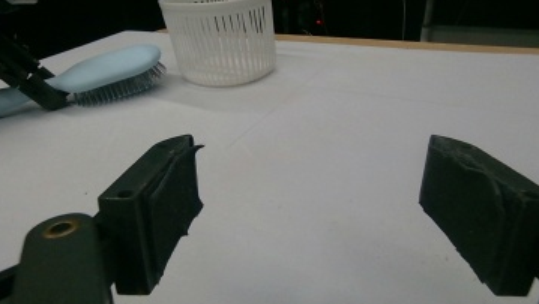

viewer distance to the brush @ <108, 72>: 362 millimetres.
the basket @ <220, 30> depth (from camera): 339 millimetres.
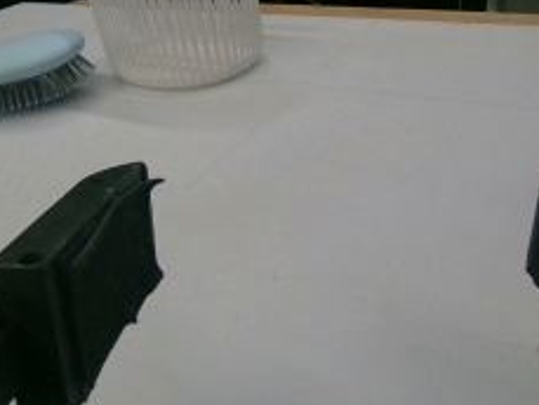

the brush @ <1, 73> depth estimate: 353 millimetres.
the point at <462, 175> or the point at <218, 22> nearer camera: The point at <462, 175>.
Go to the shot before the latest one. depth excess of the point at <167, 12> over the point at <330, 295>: 203 millimetres.
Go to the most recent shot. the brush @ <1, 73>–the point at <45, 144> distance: 67 millimetres.
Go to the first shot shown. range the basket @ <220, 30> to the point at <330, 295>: 280 millimetres.
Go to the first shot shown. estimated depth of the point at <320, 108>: 311 millimetres.
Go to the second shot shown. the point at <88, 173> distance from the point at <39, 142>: 67 millimetres.
